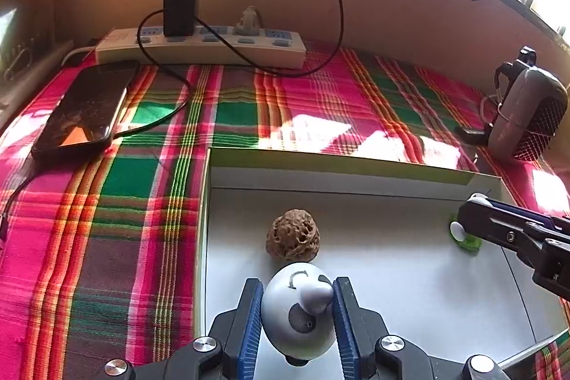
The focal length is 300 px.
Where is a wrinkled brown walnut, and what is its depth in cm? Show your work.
Position in the image: (292, 239)
Edges: (267, 235), (319, 235)
Span in the image = 319 - 267 = 52 px
Physical span ≈ 2.8 cm
Depth = focal length * physical span / span in the image = 300 * 2.8 / 52 = 16.2 cm
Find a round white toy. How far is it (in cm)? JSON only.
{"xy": [299, 318], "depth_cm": 10.8}
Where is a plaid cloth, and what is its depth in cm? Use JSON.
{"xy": [54, 269], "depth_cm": 13.3}
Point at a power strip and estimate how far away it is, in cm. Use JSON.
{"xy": [199, 49], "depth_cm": 28.8}
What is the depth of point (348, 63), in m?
0.381
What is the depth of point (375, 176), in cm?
20.1
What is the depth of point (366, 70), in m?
0.383
